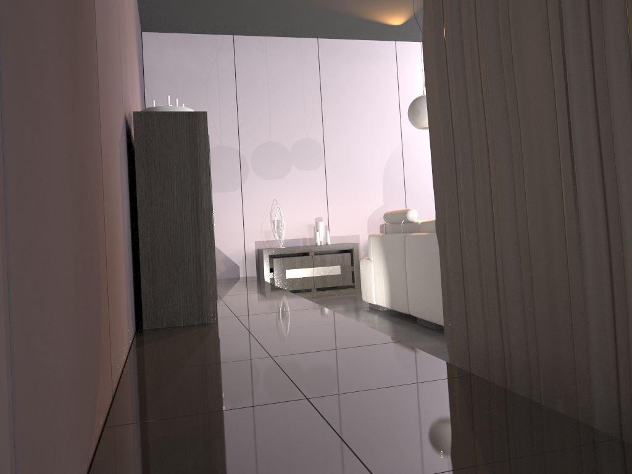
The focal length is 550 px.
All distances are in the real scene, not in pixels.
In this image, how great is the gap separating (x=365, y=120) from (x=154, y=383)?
5.31 meters

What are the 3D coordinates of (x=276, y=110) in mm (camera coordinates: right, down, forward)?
(-461, -1155, 6328)

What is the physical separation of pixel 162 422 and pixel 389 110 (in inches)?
228

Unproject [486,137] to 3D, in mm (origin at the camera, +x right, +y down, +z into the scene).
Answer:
(539, -228, 1733)

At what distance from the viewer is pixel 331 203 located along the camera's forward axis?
21.1 feet

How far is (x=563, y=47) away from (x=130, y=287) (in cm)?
199

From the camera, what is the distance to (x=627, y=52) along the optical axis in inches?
48.0

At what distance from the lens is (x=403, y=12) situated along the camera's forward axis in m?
5.84

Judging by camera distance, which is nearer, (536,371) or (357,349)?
(536,371)

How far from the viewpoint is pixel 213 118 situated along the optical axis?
6.13 meters

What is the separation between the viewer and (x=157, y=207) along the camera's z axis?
271 centimetres

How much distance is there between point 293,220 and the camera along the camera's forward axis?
6.32 m

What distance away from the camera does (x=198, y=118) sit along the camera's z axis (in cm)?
278

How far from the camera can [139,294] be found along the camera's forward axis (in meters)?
3.20

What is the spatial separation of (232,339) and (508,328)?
115 centimetres

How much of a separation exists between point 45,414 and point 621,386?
1192 millimetres

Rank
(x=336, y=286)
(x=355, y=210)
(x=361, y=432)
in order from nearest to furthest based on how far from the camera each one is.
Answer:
1. (x=361, y=432)
2. (x=336, y=286)
3. (x=355, y=210)

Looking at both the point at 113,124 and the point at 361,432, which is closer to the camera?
the point at 361,432

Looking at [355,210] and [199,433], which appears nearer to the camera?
[199,433]

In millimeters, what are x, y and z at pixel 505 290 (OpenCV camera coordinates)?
(568, 241, 1641)

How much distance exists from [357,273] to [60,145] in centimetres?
524

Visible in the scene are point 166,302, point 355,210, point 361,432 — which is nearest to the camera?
point 361,432

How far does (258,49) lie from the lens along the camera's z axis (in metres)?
6.31
